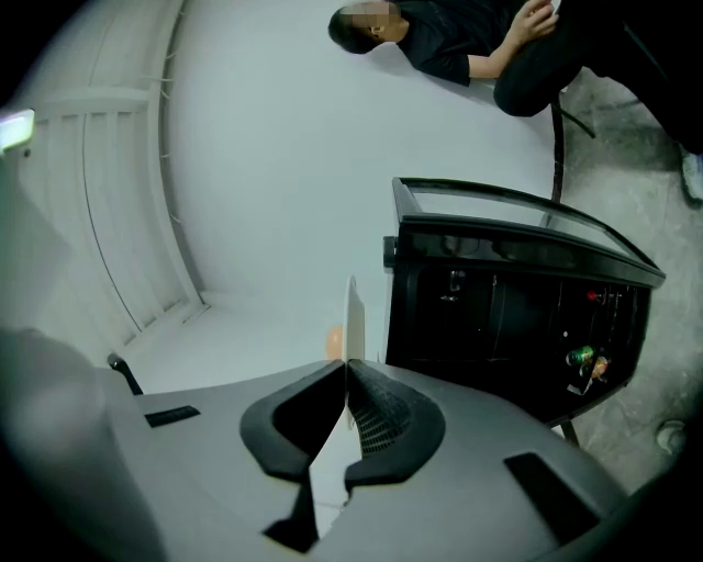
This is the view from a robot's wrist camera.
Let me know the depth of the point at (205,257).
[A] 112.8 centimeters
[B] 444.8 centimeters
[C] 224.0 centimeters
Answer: [A]
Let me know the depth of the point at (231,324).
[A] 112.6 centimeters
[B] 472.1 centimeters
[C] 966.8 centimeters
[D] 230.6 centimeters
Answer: [A]
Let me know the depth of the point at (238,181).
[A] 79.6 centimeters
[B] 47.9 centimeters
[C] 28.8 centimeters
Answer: [A]
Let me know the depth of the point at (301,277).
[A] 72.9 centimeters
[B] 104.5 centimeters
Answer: [B]
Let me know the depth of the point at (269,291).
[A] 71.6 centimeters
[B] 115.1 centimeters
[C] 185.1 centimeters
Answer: [B]
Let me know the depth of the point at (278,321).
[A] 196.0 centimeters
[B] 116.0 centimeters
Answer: [B]
